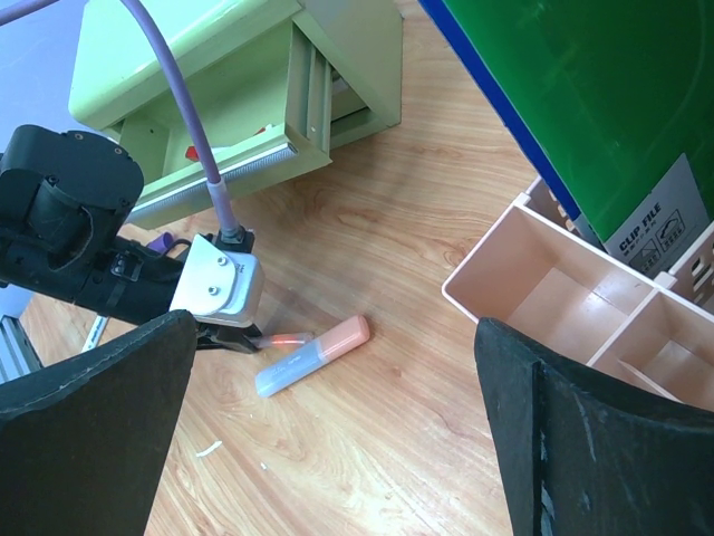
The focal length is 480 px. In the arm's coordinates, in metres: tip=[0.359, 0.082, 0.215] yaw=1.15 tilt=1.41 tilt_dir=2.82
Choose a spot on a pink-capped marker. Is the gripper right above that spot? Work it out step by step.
Pink-capped marker: at (348, 334)
Going straight down, the gripper lands at: (513, 426)
Gap right in the picture ≈ -0.112 m
Gap up in the picture ≈ 0.079 m
Picture right, in the arm's axes = (cos(yaw), sin(yaw)) = (cos(1.15), sin(1.15)) = (0.408, 0.913)
Picture up, in the arm's axes = (-sin(yaw), cos(yaw)) = (-0.913, 0.408)
Move = gap right · picture right + gap up · picture up = -0.112 · (0.408, 0.913) + 0.079 · (-0.913, 0.408) = (-0.118, -0.070) m
New position = tip + move = (0.359, 0.082) + (-0.118, -0.070) = (0.241, 0.012) m
Distance to move = √((-0.118)² + (-0.070)²) = 0.137 m
Lined up (within 0.02 m)? 0.137 ≥ 0.02, so no
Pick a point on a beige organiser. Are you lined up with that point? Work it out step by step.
Beige organiser: at (630, 324)
Going straight down, the gripper lands at: (513, 426)
Gap right in the picture ≈ 0.079 m
Gap up in the picture ≈ 0.022 m
Picture right, in the arm's axes = (cos(yaw), sin(yaw)) = (cos(1.15), sin(1.15)) = (0.408, 0.913)
Picture up, in the arm's axes = (-sin(yaw), cos(yaw)) = (-0.913, 0.408)
Move = gap right · picture right + gap up · picture up = 0.079 · (0.408, 0.913) + 0.022 · (-0.913, 0.408) = (0.012, 0.081) m
New position = tip + move = (0.359, 0.082) + (0.012, 0.081) = (0.371, 0.163) m
Distance to move = √(0.012² + 0.081²) = 0.082 m
Lined up (within 0.02 m)? 0.082 ≥ 0.02, so no
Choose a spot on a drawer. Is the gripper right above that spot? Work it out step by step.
Drawer: at (263, 88)
Going straight down, the gripper lands at: (513, 426)
Gap right in the picture ≈ -0.161 m
Gap up in the picture ≈ 0.310 m
Picture right, in the arm's axes = (cos(yaw), sin(yaw)) = (cos(1.15), sin(1.15)) = (0.408, 0.913)
Picture up, in the arm's axes = (-sin(yaw), cos(yaw)) = (-0.913, 0.408)
Move = gap right · picture right + gap up · picture up = -0.161 · (0.408, 0.913) + 0.310 · (-0.913, 0.408) = (-0.349, -0.021) m
New position = tip + move = (0.359, 0.082) + (-0.349, -0.021) = (0.010, 0.061) m
Distance to move = √((-0.349)² + (-0.021)²) = 0.350 m
Lined up (within 0.02 m)? 0.350 ≥ 0.02, so no
